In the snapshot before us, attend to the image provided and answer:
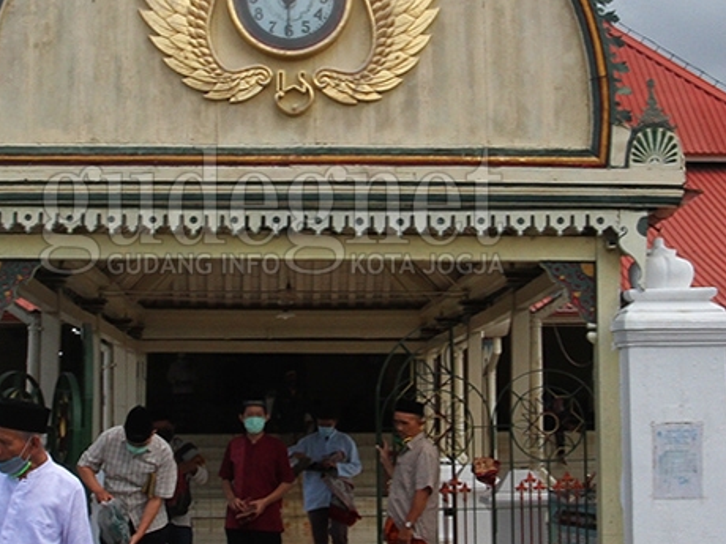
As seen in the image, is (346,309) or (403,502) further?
(346,309)

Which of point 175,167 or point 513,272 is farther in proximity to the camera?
point 513,272

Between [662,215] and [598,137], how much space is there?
1.99 ft

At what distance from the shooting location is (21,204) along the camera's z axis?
8.96 metres

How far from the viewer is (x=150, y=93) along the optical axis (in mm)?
9239

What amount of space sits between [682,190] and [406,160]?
64.2 inches

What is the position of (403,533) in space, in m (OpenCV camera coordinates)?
(0.23, 1.55, 9.51)

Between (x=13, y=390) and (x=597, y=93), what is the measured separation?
12.8ft

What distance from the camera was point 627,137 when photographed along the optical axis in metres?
9.39

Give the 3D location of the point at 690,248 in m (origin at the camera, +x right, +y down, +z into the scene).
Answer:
(4.46, -0.33, 22.05)

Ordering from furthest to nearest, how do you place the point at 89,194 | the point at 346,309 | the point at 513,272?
the point at 346,309
the point at 513,272
the point at 89,194

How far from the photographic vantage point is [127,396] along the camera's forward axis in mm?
19843

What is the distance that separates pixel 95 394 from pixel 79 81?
239 inches

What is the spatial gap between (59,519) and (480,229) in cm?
412

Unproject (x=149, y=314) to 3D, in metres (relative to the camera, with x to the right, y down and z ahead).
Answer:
(-2.45, 0.49, 18.17)

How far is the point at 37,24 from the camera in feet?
30.2

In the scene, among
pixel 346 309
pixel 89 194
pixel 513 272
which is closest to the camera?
pixel 89 194

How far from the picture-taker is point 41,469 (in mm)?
5771

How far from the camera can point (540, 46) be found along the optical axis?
31.2ft

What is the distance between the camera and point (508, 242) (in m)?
9.47

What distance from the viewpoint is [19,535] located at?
566 centimetres

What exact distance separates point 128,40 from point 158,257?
1302mm
